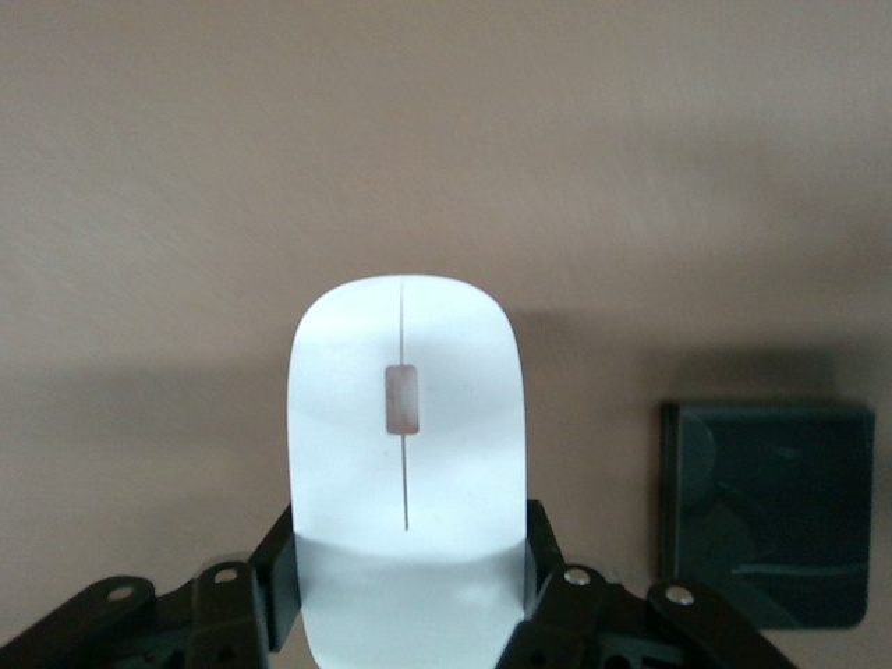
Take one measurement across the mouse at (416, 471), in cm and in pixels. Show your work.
True size ≈ 5.6 cm
Edge pixels: (291, 474), (525, 470)
Apparent size = √((525 − 291)² + (474 − 470)²) = 234 px
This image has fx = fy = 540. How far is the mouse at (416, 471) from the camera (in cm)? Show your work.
Depth = focal length × true size ÷ apparent size = 540 × 5.6 ÷ 234 = 12.9 cm
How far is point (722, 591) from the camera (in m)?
0.200
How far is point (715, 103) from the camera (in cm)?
20.1
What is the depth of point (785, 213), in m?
0.204
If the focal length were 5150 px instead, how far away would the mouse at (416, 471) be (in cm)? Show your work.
Depth = focal length × true size ÷ apparent size = 5150 × 5.6 ÷ 234 = 123.2 cm
